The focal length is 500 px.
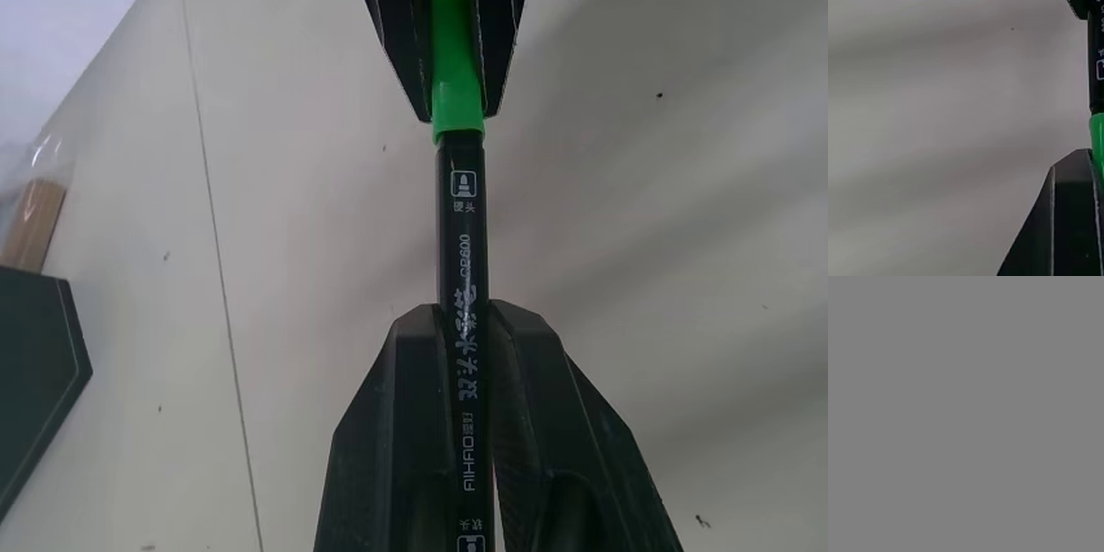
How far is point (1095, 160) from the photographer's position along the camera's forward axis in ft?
0.309

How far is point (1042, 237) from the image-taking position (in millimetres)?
69

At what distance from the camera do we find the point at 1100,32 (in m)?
0.106

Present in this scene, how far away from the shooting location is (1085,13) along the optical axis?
0.115m

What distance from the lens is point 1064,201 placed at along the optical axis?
7.3cm
